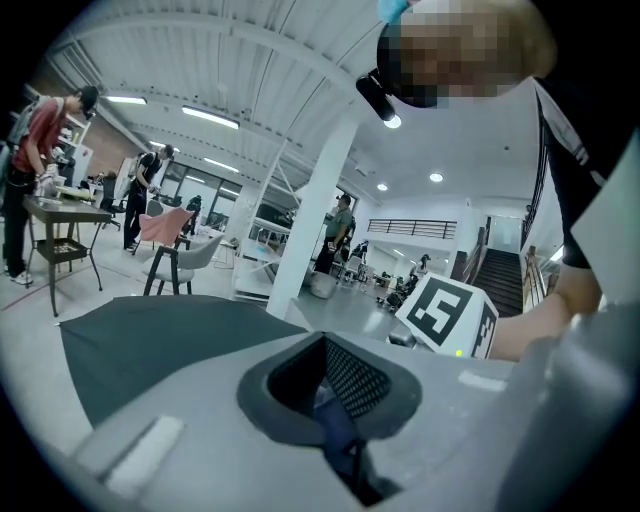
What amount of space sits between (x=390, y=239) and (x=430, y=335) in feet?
25.995

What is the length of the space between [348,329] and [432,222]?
6683 mm

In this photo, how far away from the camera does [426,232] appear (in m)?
5.796

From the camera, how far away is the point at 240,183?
4887 millimetres

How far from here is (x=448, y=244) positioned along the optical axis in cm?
493.7

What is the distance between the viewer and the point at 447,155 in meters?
3.603

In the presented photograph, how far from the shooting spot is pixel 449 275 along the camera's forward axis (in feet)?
5.848

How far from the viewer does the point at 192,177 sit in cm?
410.6

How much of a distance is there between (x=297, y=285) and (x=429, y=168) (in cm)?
650.2

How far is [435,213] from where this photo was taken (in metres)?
5.619

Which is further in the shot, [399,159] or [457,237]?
[399,159]

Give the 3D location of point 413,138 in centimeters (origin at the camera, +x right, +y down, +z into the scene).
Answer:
(291.6, -385.9, 364.4)

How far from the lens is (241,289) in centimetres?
160.7

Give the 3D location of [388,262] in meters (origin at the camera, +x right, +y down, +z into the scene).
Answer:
(3.680, 0.216, 8.021)

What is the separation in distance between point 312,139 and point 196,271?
3.078 meters

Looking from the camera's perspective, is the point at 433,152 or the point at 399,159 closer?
the point at 433,152

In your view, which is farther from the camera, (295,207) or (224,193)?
(224,193)
